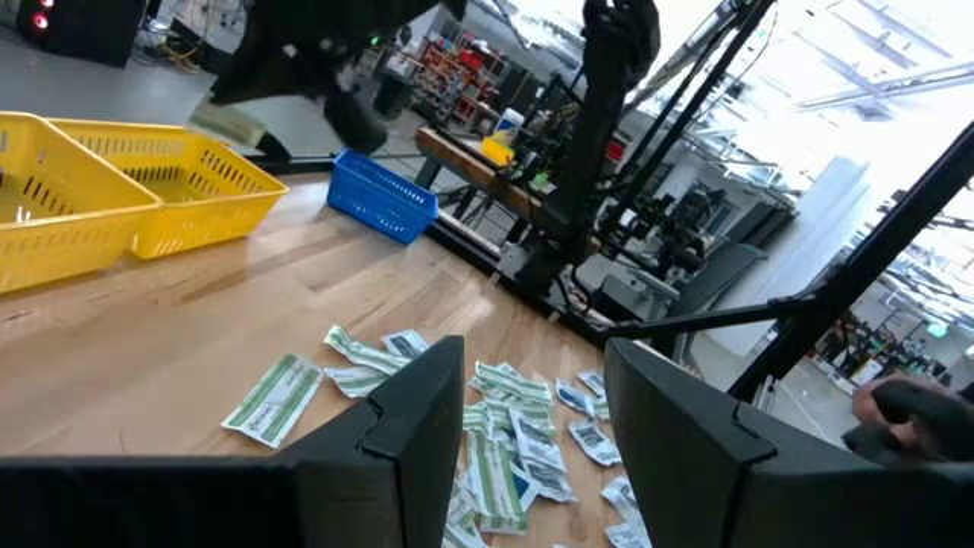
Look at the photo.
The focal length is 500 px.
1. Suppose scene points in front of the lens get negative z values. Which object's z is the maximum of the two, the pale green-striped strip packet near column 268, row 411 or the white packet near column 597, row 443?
The pale green-striped strip packet
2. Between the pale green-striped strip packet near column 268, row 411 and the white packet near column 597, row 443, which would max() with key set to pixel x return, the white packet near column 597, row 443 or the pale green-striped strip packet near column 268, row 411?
The white packet
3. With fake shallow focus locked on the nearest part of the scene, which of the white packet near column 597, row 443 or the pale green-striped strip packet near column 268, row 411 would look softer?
The white packet
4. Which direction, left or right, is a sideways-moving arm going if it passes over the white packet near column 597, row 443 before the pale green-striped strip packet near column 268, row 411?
Left
